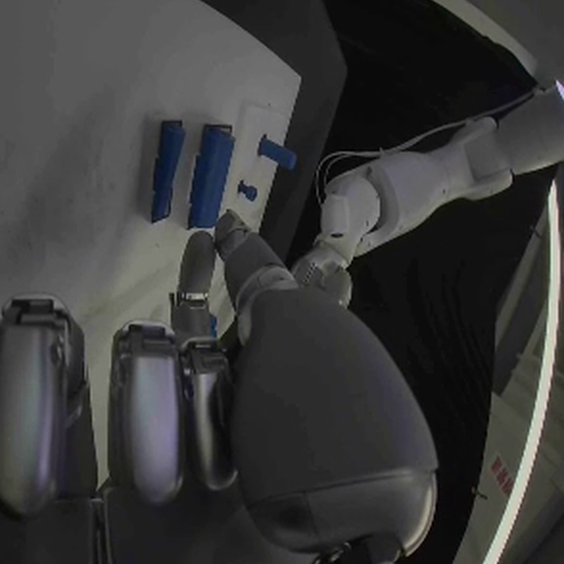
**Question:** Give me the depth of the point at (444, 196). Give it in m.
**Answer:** 0.431 meters

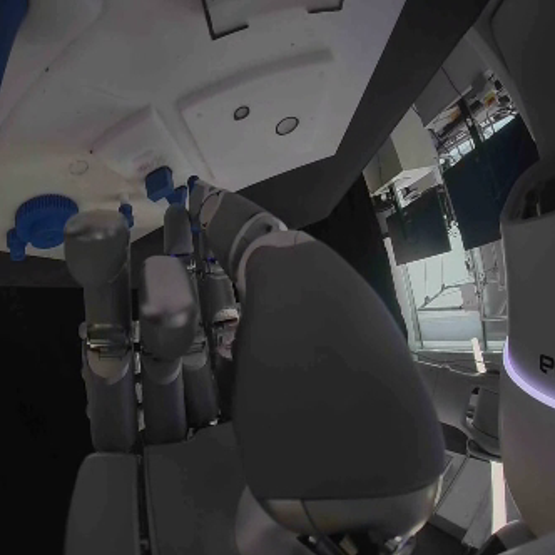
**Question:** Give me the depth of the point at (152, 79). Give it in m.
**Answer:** 0.097 meters

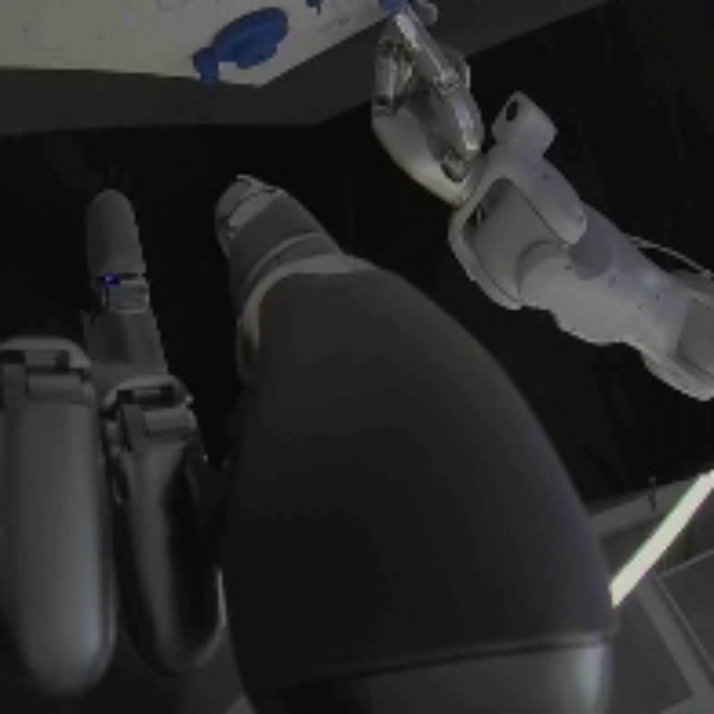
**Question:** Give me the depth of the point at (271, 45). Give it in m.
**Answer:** 0.340 meters

